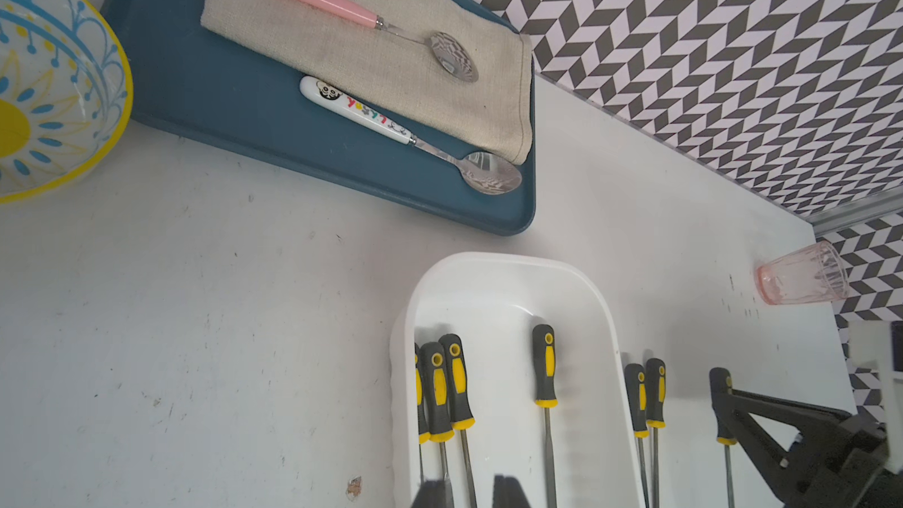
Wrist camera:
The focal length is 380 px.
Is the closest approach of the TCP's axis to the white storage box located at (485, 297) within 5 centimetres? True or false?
false
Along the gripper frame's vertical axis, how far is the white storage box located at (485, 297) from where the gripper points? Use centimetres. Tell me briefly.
You'd move 7.8 centimetres down.
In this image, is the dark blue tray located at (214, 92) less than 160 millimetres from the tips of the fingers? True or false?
false
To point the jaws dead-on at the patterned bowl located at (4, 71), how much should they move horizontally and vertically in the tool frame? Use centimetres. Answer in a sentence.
The gripper should go 24.3 centimetres to the left and 8.4 centimetres up.
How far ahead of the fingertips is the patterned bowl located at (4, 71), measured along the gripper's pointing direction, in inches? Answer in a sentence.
Along the gripper's pointing direction, the patterned bowl located at (4, 71) lies ahead of the fingertips by 6.8 inches.
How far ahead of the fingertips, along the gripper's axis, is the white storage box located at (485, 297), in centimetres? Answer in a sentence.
In the gripper's forward direction, the gap from the tips to the white storage box located at (485, 297) measures 21.3 centimetres.
